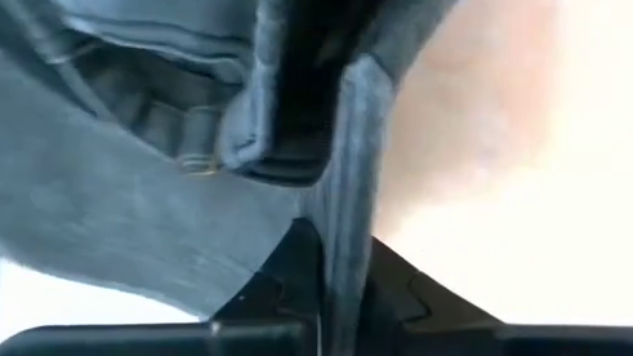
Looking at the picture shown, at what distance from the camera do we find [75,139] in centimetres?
13.8

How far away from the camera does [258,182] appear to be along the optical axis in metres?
0.13

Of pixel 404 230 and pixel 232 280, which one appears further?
pixel 232 280

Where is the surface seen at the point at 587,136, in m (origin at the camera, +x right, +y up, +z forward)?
(0.059, 0.009, 0.095)

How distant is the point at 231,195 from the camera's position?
0.437 feet

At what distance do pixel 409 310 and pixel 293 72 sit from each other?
2.73 inches

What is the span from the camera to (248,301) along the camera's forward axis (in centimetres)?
6.4

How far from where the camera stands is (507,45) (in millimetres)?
96

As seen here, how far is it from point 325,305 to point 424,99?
0.06 metres

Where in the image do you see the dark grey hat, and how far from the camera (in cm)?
(348, 169), 7.4 cm

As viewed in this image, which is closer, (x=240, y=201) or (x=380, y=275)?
(x=380, y=275)

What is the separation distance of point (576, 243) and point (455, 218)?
0.03 meters

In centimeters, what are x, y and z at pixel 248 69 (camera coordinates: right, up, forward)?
(-2.0, 3.1, 11.7)

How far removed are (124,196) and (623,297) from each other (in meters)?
0.15

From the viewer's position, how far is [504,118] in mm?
101

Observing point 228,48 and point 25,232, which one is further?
point 25,232

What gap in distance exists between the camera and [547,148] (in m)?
0.10

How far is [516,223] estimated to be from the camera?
0.10m
